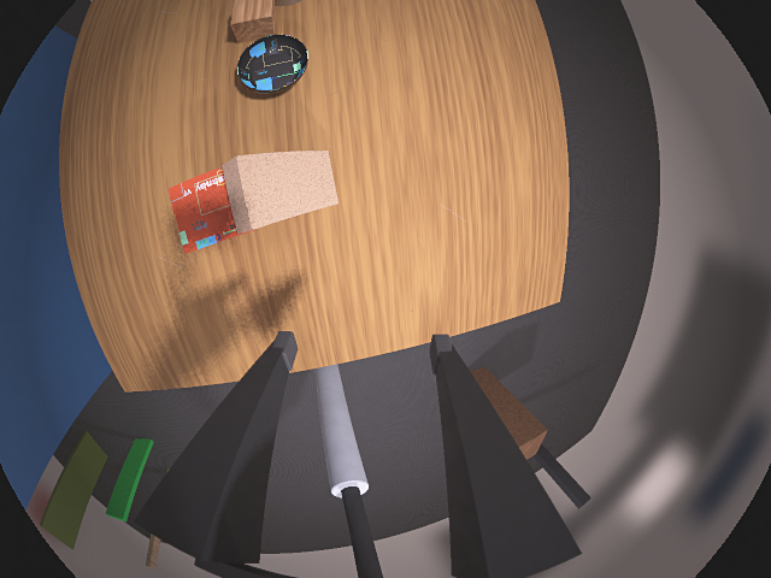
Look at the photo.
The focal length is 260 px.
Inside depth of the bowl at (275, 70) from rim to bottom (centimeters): 3
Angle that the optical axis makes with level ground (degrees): 65
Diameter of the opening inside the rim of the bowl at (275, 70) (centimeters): 8
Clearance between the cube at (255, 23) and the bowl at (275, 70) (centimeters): 2
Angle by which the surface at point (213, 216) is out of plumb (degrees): 90
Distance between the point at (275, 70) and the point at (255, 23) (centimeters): 7
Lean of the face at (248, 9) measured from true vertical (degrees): 90
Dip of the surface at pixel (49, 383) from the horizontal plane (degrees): 90
